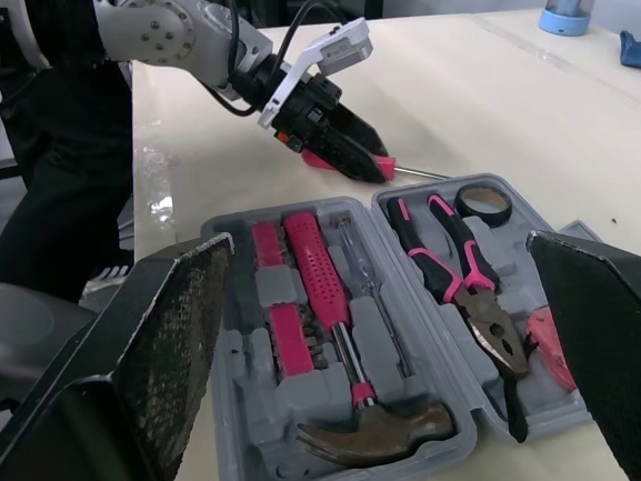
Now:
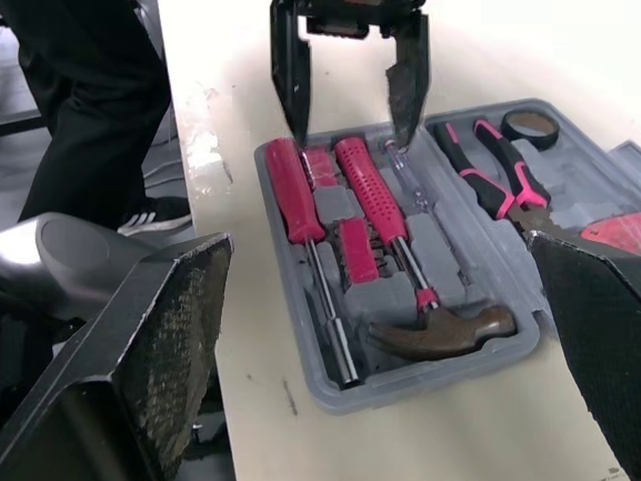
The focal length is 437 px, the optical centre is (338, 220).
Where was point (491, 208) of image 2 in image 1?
[438, 291]
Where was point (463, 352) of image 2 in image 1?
[395, 458]
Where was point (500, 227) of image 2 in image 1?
[445, 312]
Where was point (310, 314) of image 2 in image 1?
[238, 411]
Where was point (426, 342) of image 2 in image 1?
[355, 447]
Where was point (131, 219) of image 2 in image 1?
[103, 272]
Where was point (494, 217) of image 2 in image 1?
[440, 301]
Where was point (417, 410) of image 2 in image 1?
out of view
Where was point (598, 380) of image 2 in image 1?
on the gripper
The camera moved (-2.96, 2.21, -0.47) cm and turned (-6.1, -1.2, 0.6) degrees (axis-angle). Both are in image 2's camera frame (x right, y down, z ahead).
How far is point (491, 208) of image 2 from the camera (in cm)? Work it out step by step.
In image 1: (438, 291)
Lens distortion: small
Corrected for the turn = (438, 291) rotated by (6.1, 1.2, -0.6) degrees = (447, 243)
Parallax in x = 447 - 491 = -44 px
Pixels from centre = 447 - 338 = 109 px
Depth = (focal length * move right - pixels from centre * move ahead) / parallax = (437 * (-2.96) - 109 * (-0.47)) / (-44) = (-1293.52 - (-51.23)) / (-44) = -1242.29 / (-44) = 28.2 cm
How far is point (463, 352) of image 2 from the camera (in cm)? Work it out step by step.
In image 1: (395, 458)
Lens distortion: small
Corrected for the turn = (395, 458) rotated by (6.1, 1.2, -0.6) degrees = (403, 401)
Parallax in x = 403 - 463 = -60 px
Pixels from centre = 403 - 338 = 65 px
Depth = (focal length * move right - pixels from centre * move ahead) / parallax = (437 * (-2.96) - 65 * (-0.47)) / (-60) = (-1293.52 - (-30.55)) / (-60) = -1262.97 / (-60) = 21.0 cm
